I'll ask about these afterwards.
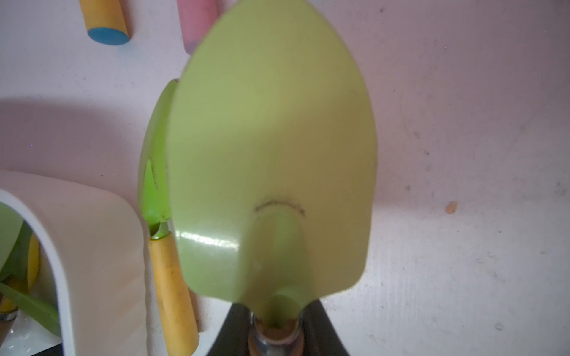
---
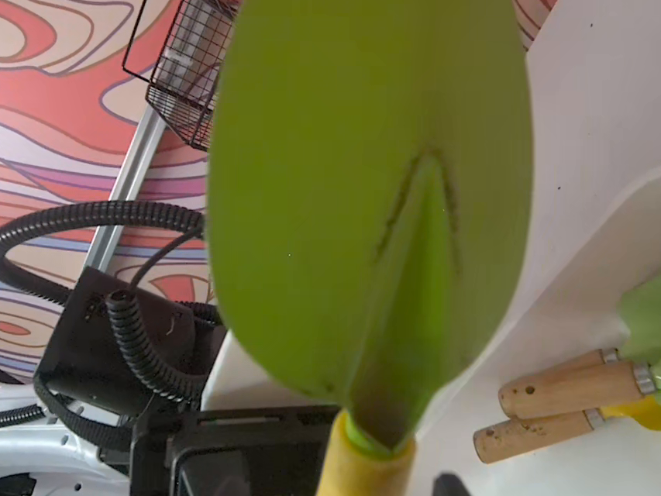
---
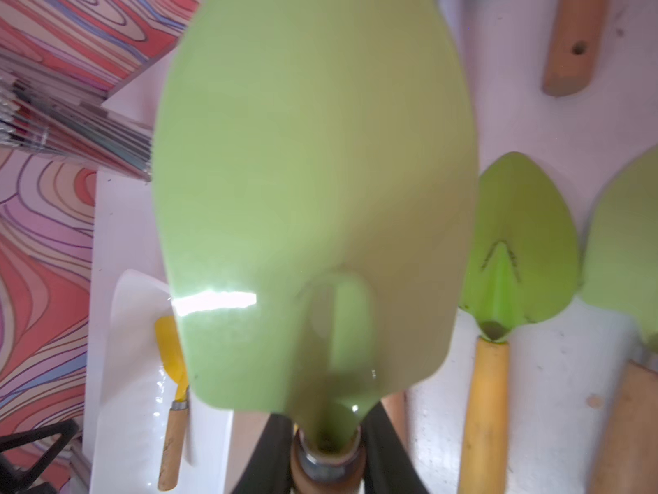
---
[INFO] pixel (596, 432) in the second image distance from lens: 14.5 inches
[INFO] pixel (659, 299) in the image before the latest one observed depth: 12.9 inches
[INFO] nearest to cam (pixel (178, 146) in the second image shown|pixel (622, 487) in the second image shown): Pixel (622, 487) in the second image shown
